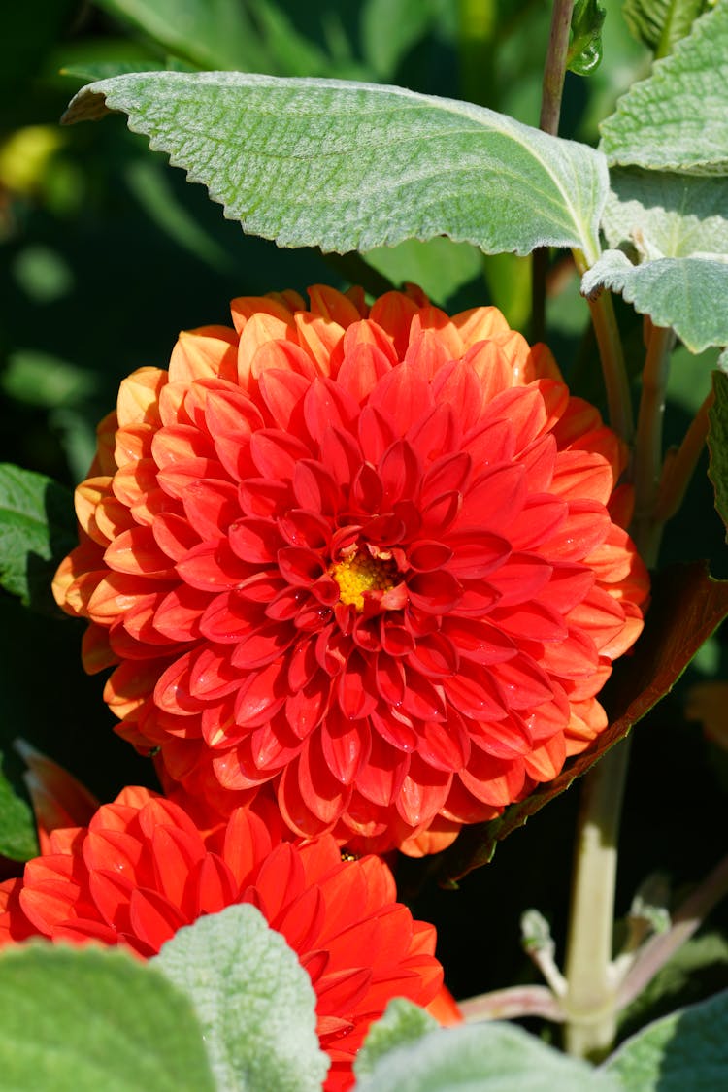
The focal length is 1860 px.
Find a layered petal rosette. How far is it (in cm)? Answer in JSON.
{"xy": [356, 567], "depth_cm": 32.5}
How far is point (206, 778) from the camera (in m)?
0.31
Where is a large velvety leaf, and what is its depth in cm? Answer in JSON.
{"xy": [361, 159], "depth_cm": 31.0}
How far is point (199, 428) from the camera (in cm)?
31.1
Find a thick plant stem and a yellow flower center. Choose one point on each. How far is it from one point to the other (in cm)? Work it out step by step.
Thick plant stem: at (613, 774), depth ≈ 34.4 cm
Yellow flower center: at (362, 577), depth ≈ 32.4 cm
Offset in the image plane ≈ 5.9 cm
Depth offset = 34.4 − 32.4 = 2.0 cm
Distance = √(offset in the image plane² + depth offset²) = √(5.9² + 2.0²) = 6.2 cm
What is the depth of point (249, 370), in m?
0.31
